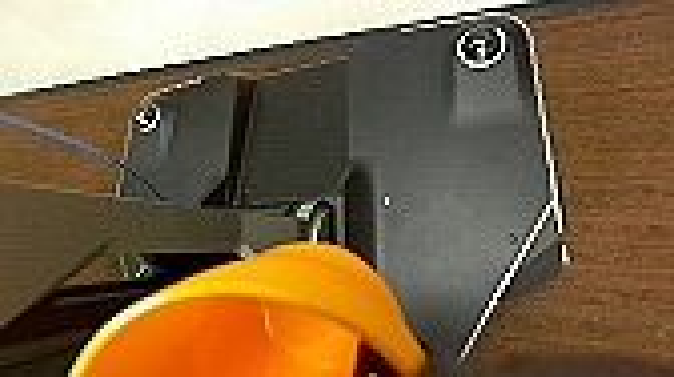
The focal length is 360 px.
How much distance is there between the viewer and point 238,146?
0.577 metres

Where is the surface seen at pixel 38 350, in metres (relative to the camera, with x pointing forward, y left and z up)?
(0.179, 0.147, -0.081)

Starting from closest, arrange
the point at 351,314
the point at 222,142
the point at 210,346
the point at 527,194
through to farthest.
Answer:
the point at 351,314 < the point at 210,346 < the point at 527,194 < the point at 222,142

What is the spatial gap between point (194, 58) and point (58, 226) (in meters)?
0.949

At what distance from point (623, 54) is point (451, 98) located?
0.362 meters

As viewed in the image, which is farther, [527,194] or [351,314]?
[527,194]

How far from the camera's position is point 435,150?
1.426 ft

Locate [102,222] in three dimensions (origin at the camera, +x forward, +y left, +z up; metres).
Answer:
(0.196, 0.127, -0.019)

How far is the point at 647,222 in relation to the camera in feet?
1.798

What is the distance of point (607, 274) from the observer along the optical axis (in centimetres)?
57.3

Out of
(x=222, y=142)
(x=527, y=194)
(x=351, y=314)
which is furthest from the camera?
(x=222, y=142)

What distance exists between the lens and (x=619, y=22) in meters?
0.607

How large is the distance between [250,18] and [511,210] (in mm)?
736

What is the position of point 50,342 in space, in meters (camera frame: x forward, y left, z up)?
(0.184, 0.146, -0.079)

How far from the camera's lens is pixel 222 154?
56.1 centimetres

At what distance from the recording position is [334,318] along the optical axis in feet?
0.284

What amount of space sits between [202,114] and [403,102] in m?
0.338

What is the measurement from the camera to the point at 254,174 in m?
0.570

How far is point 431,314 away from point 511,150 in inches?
7.97

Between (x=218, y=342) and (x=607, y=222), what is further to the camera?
(x=607, y=222)

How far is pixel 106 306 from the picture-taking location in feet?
0.751

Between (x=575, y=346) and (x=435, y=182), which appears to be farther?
(x=575, y=346)

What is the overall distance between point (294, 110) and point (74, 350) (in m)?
0.449
